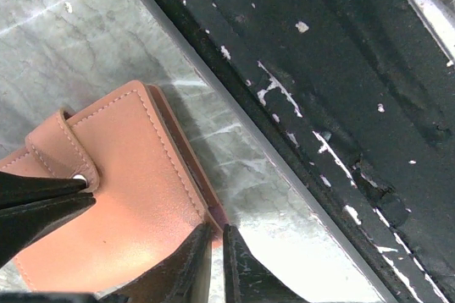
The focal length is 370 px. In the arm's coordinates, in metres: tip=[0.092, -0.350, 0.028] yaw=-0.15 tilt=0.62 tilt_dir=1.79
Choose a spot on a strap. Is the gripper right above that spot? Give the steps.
Strap: pixel (54, 146)
Where the gripper would land: (228, 216)
Gap right in the picture ≈ -0.071 m
Gap up in the picture ≈ 0.032 m
Picture right, in the arm's axes = (cos(yaw), sin(yaw)) = (cos(-0.15), sin(-0.15)) = (0.989, -0.149)
Picture up, in the arm's axes = (-sin(yaw), cos(yaw)) = (0.149, 0.989)
Move = gap right · picture right + gap up · picture up = -0.071 · (0.989, -0.149) + 0.032 · (0.149, 0.989) = (-0.065, 0.042) m
Goal = tip + move = (0.092, -0.350) + (-0.065, 0.042) = (0.027, -0.308) m
Length of the move = √((-0.065)² + 0.042²) = 0.077 m
Lined up (within 0.02 m)? 0.077 ≥ 0.02, so no
